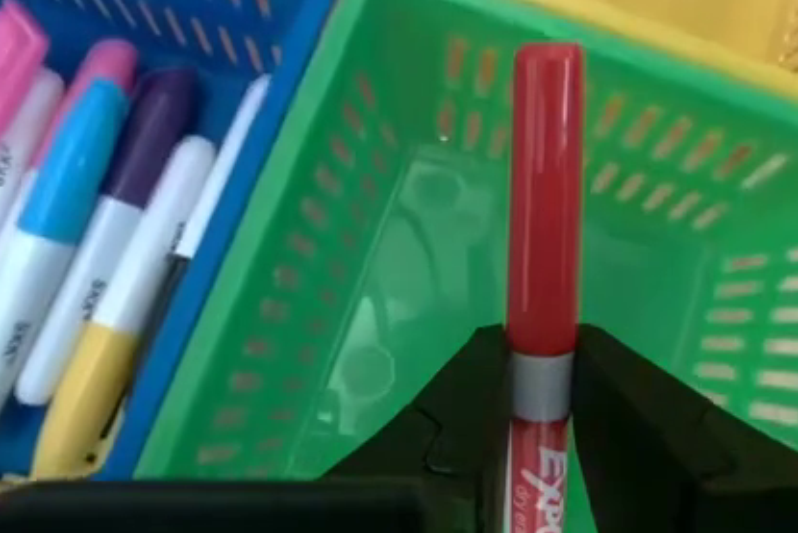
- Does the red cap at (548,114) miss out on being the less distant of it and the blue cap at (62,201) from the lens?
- No.
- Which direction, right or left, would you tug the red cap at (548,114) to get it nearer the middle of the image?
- Left.
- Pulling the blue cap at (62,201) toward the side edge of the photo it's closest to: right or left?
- Left.
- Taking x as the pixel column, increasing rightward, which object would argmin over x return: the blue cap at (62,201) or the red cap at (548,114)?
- The blue cap.
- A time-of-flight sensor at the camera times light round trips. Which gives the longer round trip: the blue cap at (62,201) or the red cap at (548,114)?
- The blue cap.
